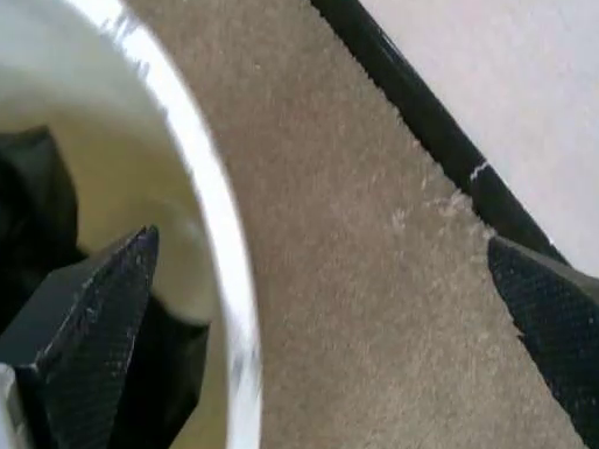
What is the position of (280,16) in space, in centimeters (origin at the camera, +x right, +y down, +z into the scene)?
(-2.2, -17.0, 41.5)

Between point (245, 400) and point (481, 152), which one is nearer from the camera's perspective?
point (245, 400)

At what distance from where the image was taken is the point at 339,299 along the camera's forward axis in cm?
39.1

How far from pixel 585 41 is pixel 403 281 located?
0.204 meters

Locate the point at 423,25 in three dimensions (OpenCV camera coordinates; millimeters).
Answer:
(104, -126, 327)

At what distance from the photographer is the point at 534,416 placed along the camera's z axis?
385 mm

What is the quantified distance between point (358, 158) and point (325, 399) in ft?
0.621

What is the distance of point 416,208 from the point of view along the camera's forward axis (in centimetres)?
40.0

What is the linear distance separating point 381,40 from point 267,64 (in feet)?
0.396

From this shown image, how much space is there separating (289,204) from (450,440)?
239 mm

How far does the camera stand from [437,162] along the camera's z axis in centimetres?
40.3

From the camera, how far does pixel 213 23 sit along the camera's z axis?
413mm

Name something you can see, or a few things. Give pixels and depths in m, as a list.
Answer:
- bin [209, 194]: 0.119 m
- black baseboard [403, 103]: 0.395 m

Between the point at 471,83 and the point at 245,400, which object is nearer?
the point at 245,400

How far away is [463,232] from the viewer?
15.68 inches

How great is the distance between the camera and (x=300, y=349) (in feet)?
1.266

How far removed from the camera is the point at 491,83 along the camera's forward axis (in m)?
0.313

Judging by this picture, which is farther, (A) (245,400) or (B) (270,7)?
(B) (270,7)
